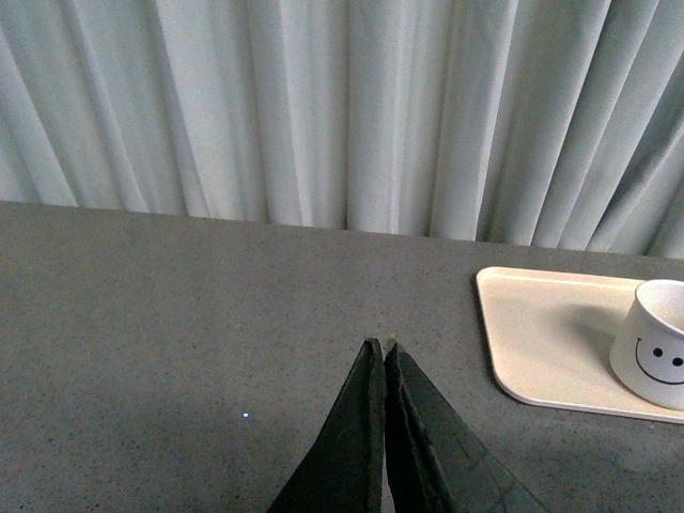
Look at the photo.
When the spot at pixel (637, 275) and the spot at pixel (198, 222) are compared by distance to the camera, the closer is the spot at pixel (637, 275).
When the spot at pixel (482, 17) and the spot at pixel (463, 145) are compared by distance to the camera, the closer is the spot at pixel (482, 17).
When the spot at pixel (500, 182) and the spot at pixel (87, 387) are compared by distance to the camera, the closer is the spot at pixel (87, 387).
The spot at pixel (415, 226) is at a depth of 0.694 m.
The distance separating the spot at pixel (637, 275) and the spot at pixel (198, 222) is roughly 0.678 m.
